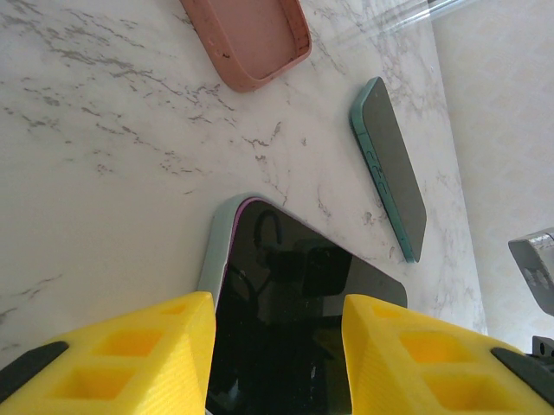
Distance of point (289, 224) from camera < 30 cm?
yep
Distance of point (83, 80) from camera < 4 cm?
nope
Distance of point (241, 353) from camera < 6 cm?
nope
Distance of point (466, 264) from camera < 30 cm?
nope
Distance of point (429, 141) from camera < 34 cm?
nope
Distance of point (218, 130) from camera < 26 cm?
yep
